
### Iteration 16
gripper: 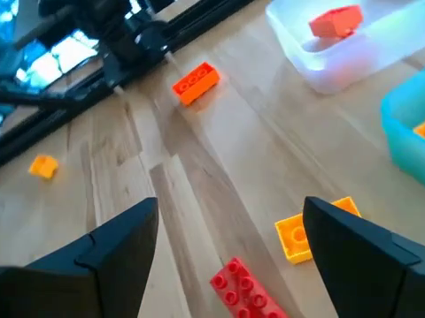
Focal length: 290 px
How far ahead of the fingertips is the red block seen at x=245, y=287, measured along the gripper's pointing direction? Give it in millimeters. 80
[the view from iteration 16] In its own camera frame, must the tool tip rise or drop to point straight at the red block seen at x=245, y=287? down

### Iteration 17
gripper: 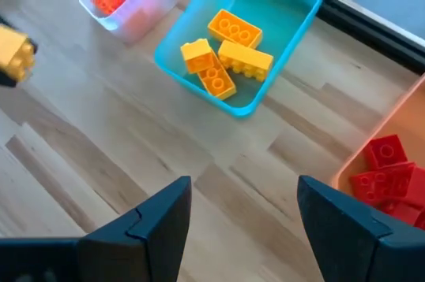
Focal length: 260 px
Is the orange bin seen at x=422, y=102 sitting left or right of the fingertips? right
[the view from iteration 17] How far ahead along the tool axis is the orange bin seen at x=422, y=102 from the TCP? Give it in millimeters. 200
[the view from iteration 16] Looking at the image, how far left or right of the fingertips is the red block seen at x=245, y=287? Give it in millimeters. 20 right
